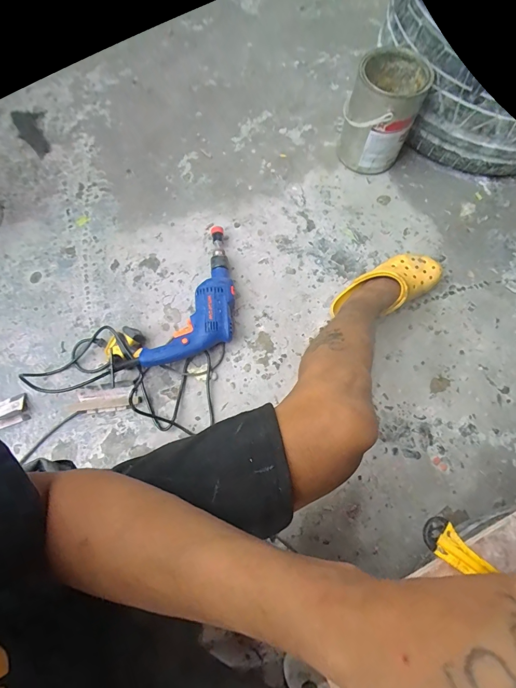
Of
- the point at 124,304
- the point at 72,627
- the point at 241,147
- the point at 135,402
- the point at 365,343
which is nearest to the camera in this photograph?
the point at 72,627

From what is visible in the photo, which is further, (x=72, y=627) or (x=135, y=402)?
(x=135, y=402)

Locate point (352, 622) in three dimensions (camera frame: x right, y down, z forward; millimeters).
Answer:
(40, 117, 139)

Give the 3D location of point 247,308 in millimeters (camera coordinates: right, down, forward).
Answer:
(-24, -83, 786)

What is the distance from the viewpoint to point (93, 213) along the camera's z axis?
0.852 meters

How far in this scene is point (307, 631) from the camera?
0.145m

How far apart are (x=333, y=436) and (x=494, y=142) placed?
35.19 inches

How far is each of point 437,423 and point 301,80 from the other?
1.092m

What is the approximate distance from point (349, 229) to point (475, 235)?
0.318 m

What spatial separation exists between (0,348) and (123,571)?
29.04 inches

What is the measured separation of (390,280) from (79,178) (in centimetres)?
85.0

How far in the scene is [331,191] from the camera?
2.931 feet

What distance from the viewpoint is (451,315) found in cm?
78.3

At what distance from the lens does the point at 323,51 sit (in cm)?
108.8

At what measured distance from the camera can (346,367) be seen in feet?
1.251

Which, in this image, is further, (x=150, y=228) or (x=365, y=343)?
(x=150, y=228)

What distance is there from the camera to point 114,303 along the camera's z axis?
0.781m

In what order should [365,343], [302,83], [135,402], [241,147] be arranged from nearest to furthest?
[365,343]
[135,402]
[241,147]
[302,83]

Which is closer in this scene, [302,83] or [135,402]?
[135,402]

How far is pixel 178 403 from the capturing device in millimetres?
708

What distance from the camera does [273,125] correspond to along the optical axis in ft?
3.214

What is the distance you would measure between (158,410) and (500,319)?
32.07 inches

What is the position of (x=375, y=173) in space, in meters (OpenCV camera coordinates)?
(0.322, -0.469, 0.905)
